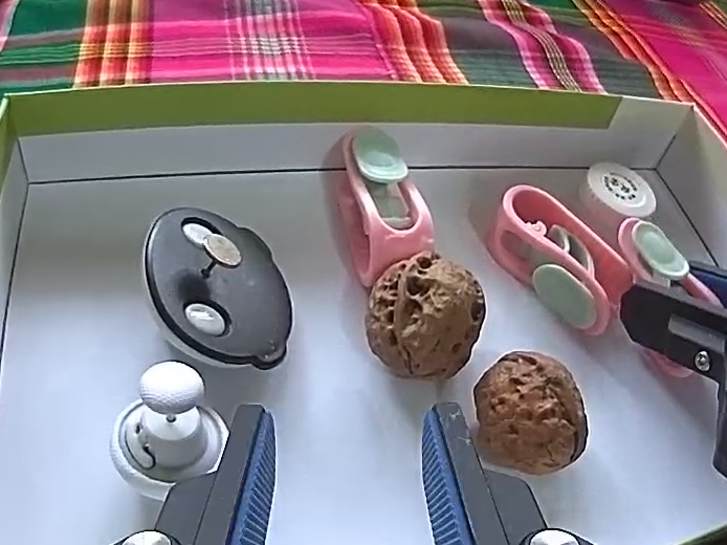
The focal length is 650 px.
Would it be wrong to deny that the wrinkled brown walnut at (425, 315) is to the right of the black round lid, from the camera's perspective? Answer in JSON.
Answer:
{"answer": "yes"}
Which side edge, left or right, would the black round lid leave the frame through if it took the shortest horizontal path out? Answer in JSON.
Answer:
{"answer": "left"}
